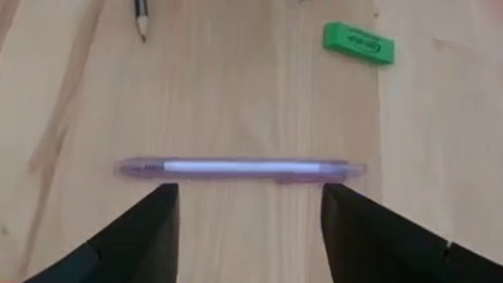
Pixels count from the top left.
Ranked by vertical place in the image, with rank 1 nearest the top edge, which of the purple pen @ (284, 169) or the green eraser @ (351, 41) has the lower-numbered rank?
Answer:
the green eraser
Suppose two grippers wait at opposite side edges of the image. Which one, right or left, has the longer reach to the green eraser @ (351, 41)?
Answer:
left
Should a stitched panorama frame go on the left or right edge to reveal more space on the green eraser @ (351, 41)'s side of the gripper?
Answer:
right
